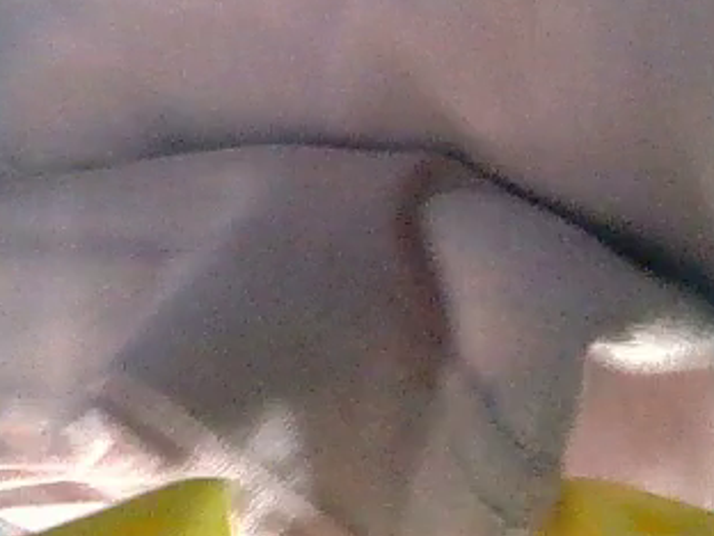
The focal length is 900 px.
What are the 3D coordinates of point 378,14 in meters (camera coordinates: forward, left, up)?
(0.143, -0.004, 0.041)

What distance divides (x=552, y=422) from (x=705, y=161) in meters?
0.04

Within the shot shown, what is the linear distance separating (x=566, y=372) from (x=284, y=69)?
83 mm

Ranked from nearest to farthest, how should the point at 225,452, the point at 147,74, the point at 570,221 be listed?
the point at 225,452, the point at 570,221, the point at 147,74

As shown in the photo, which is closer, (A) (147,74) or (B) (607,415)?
(B) (607,415)

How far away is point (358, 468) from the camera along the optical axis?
112 millimetres

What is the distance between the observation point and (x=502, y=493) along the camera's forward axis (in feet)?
0.33

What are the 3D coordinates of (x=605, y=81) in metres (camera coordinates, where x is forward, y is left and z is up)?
(0.124, -0.035, 0.026)

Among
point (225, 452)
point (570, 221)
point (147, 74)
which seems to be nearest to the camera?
point (225, 452)

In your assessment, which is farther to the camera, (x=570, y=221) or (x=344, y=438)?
(x=570, y=221)

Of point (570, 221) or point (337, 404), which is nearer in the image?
point (337, 404)

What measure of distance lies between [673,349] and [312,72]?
0.08 metres

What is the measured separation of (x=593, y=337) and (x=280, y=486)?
0.04 meters

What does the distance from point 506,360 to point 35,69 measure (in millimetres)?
149

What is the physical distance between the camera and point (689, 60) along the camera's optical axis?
0.12 m

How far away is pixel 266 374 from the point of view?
11.8 centimetres

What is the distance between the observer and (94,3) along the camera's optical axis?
188 millimetres

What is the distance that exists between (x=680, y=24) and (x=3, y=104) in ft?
0.56

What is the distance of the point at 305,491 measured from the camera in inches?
4.35

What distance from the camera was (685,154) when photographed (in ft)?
0.40

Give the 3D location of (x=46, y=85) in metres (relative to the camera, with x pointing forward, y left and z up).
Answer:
(0.209, 0.073, 0.043)

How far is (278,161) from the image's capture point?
0.494 ft

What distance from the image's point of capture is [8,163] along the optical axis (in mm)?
233
